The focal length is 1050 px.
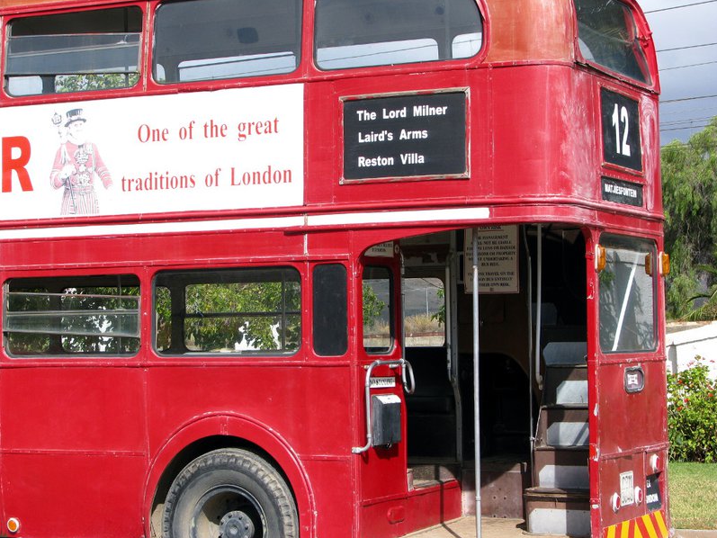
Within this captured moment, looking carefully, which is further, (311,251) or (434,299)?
(434,299)

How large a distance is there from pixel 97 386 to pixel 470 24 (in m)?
3.76

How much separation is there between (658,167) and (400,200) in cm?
216

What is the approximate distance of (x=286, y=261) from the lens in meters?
7.37

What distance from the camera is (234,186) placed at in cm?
753

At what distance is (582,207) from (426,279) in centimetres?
230

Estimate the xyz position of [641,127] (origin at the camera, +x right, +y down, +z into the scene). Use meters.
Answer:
(2.10, -1.05, 7.77)

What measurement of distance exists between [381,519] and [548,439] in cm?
147

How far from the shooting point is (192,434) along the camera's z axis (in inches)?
293

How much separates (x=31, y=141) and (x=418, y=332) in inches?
138

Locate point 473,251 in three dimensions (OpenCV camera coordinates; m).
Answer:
(0.78, -0.12, 7.07)

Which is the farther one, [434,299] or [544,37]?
[434,299]

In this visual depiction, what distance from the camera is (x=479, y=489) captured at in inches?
292

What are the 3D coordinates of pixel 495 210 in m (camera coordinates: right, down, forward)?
(0.90, -0.38, 6.90)

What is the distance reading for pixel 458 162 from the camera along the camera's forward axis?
23.0ft

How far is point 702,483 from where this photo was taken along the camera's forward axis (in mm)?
10584

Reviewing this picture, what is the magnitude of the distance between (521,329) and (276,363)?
2.53 m

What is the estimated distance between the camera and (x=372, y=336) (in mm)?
7519

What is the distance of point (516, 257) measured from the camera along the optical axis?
864 cm

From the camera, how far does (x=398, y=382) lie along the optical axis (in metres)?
7.68

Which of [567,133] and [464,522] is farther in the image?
[464,522]
